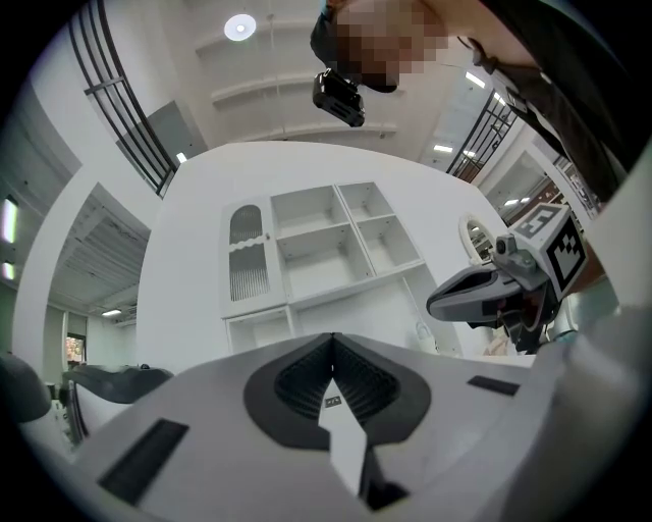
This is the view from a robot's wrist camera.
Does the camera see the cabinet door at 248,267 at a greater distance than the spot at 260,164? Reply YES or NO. NO.
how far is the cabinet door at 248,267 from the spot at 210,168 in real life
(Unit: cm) About 162 cm.
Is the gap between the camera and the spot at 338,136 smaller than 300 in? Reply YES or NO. YES.
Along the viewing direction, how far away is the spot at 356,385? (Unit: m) About 0.08 m.
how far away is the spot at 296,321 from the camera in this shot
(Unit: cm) About 69 cm.
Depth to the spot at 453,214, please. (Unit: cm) About 122 cm.
